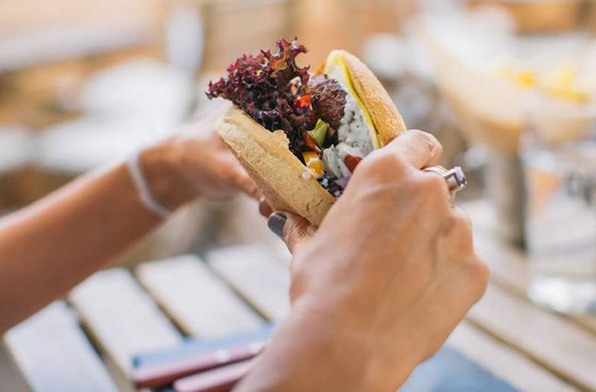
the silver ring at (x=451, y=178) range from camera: 70.9 cm
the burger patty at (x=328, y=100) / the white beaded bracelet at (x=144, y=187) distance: 29.6 cm
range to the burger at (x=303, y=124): 78.3 cm
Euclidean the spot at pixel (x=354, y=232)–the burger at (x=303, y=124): 12.4 cm
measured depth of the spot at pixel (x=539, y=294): 108.3 cm
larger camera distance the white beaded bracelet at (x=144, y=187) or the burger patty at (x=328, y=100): the white beaded bracelet
